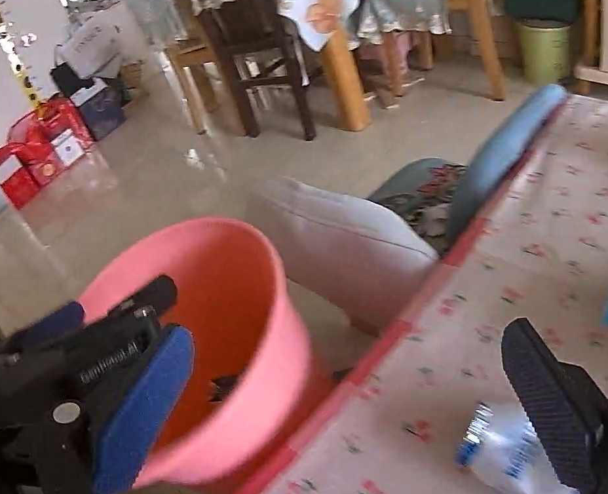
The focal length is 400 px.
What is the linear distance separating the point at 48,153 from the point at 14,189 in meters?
0.35

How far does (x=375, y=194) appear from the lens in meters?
0.69

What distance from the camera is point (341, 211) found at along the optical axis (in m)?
0.35

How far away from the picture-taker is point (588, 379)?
0.07 metres

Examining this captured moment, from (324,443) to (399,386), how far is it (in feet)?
0.19

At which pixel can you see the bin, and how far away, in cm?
[230, 280], 35.0 cm

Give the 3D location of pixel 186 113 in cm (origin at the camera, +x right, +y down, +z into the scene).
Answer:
(-73.2, -79.3, 229.3)

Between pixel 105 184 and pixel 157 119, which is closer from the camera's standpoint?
pixel 105 184

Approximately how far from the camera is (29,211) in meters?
2.24

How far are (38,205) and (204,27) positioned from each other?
173.0 cm

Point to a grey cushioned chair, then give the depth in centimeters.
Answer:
(348,241), 34.2 centimeters

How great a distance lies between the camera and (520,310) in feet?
0.76

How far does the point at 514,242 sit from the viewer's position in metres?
0.27

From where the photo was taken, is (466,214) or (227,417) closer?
(227,417)

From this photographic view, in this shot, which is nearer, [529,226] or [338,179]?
[529,226]

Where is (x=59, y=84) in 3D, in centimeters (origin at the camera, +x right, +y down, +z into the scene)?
(-188.4, -116.1, 246.0)

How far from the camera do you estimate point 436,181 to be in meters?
0.65

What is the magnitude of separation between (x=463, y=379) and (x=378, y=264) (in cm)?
13.0

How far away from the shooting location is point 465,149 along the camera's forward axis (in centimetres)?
112.9

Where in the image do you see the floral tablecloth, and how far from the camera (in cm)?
(545,202), 28.8 cm
